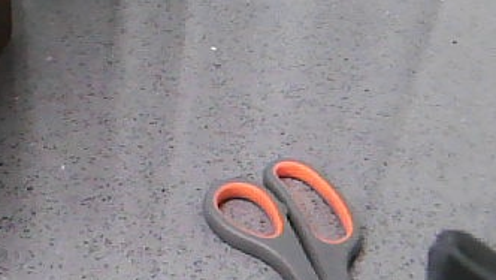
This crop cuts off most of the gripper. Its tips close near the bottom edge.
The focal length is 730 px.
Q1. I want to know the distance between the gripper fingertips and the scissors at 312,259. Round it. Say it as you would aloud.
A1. twenty-six centimetres

